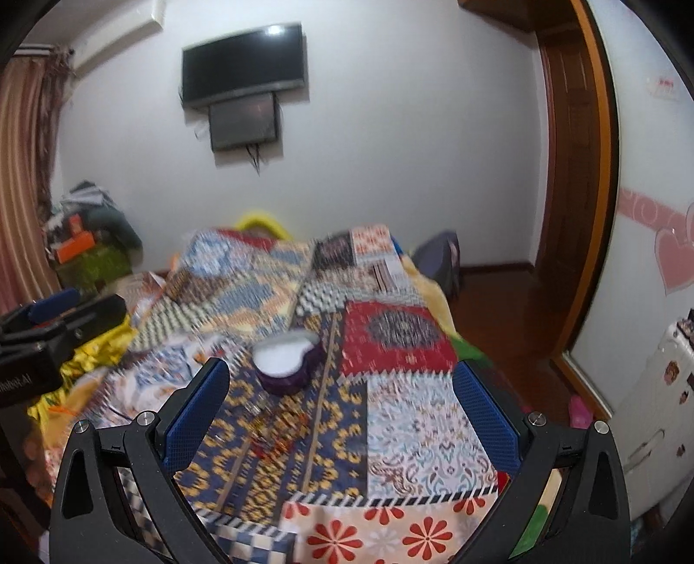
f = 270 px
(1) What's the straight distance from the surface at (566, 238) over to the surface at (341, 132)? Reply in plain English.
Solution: The distance of the surface at (566, 238) from the surface at (341, 132) is about 5.3 feet.
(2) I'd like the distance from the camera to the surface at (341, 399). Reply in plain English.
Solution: The camera's distance to the surface at (341, 399) comes out to 0.9 feet.
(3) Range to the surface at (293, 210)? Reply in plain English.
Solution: From where the picture was taken, the surface at (293, 210) is about 5.0 feet away.
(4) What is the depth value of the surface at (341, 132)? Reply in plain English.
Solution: From the lens, the surface at (341, 132) is about 4.3 feet away.
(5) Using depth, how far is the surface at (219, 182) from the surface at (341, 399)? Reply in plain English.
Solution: The distance from the surface at (219, 182) to the surface at (341, 399) is 4.9 feet.
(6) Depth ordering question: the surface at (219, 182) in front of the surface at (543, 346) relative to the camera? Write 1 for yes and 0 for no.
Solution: 0
